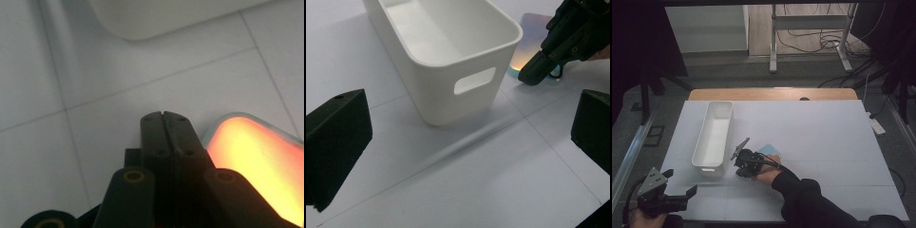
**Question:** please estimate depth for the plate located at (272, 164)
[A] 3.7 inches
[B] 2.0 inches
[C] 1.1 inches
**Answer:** A

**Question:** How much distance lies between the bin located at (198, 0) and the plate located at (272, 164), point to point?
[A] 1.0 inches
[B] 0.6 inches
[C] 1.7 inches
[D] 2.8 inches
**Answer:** D

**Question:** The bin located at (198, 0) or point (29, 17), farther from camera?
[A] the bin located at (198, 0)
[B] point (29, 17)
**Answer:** B

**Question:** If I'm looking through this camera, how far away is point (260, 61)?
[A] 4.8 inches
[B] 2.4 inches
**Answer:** A

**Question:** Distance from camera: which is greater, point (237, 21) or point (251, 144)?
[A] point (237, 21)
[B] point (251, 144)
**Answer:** A

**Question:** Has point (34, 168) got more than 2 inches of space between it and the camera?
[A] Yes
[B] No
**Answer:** A

